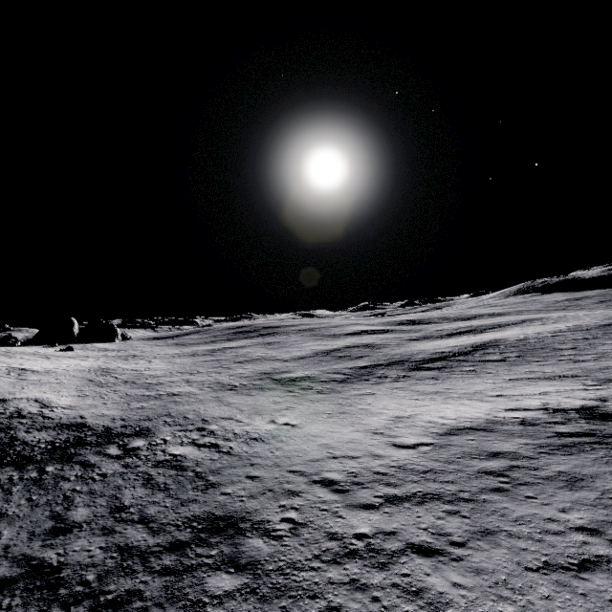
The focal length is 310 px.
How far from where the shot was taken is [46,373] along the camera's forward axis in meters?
38.0

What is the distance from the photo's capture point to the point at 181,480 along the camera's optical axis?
47.2 ft

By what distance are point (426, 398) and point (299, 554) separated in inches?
631

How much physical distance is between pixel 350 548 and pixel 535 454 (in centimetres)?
929

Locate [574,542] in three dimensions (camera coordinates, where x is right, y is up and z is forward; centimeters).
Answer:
(729, -643, 831)

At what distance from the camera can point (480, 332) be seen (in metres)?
48.9

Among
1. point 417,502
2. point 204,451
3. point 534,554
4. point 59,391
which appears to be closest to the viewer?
point 534,554

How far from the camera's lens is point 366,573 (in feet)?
27.0

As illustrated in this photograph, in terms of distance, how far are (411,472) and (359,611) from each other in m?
6.32

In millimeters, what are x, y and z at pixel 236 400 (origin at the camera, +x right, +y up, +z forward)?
(-5947, -8080, 26250)

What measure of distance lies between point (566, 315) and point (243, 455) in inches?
2382

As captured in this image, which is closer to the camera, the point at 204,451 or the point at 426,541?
the point at 426,541

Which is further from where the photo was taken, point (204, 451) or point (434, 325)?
point (434, 325)

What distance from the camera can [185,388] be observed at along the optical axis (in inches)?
1227

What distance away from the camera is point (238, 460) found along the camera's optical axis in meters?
15.8

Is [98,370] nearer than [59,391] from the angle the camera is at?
No

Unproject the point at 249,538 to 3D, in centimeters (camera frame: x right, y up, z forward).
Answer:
(-189, -772, 1015)

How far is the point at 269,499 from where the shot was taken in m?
12.1

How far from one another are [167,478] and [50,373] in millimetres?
34466

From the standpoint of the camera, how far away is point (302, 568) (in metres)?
8.68

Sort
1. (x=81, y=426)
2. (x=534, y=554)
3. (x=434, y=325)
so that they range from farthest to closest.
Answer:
(x=434, y=325)
(x=81, y=426)
(x=534, y=554)

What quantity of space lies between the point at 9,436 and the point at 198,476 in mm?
15956

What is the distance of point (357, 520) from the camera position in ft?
33.7
